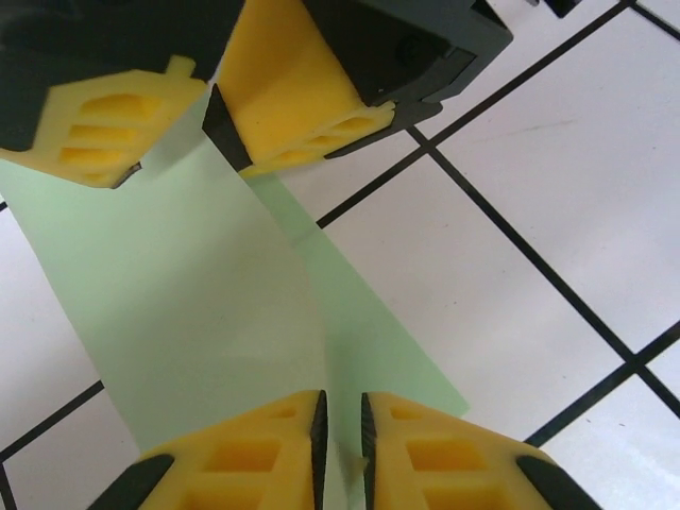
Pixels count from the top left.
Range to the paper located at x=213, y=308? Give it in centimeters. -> 15.7 centimeters
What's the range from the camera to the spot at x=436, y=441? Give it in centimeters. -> 6.9 centimeters
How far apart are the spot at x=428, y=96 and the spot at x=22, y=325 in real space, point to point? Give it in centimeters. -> 17.8 centimeters
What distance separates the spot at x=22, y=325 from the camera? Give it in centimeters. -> 16.9 centimeters
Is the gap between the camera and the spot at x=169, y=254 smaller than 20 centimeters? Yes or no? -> Yes
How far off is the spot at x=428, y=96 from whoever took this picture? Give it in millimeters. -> 91 millimeters
